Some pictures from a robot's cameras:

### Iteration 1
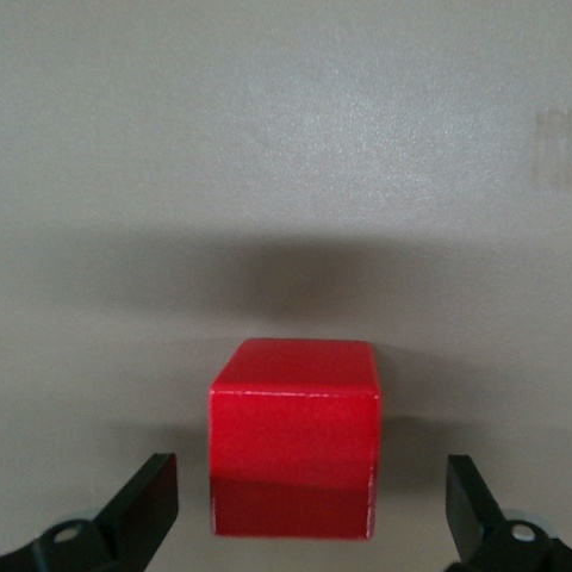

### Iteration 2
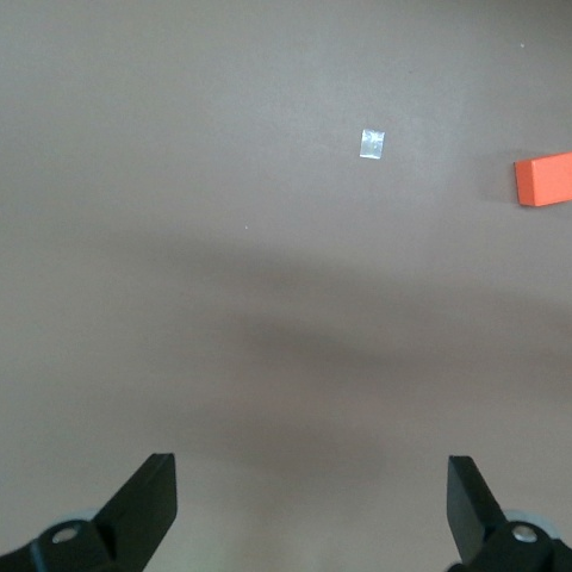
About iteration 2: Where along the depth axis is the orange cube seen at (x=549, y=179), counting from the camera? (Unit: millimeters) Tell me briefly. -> 486 millimeters, roughly.
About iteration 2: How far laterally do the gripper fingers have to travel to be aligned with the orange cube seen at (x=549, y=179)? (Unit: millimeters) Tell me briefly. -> Estimate: 229 millimeters right.
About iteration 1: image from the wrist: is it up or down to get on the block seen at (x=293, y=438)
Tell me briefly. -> Up in the wrist-cam view.
